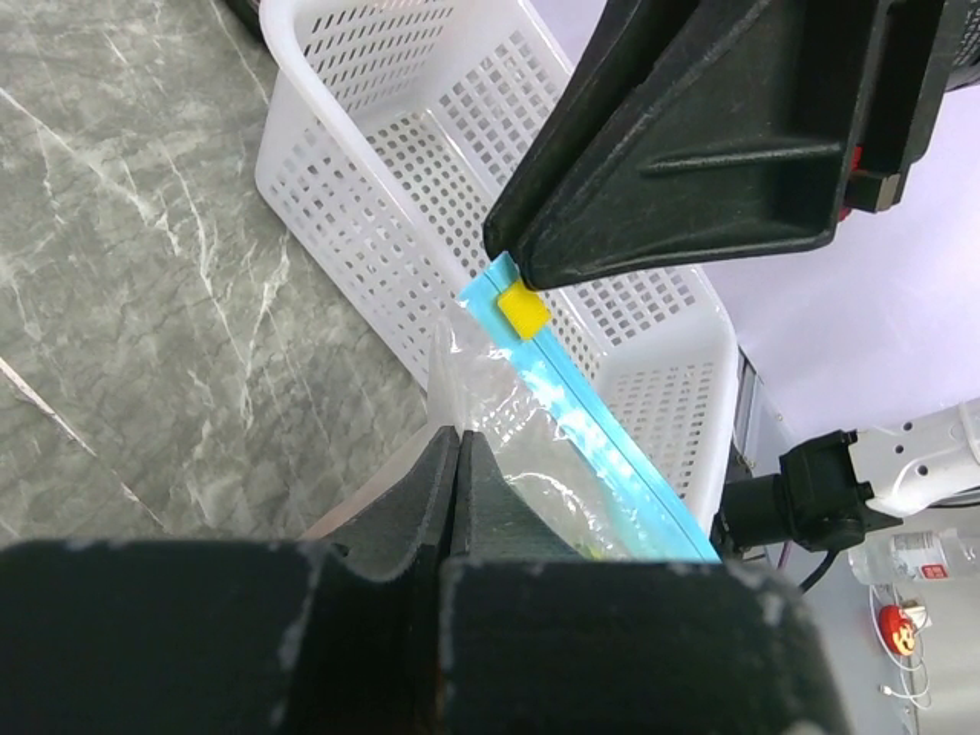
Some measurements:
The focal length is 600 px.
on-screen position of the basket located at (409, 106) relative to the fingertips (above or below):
above
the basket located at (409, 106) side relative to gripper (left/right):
left
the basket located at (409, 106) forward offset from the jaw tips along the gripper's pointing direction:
349 millimeters
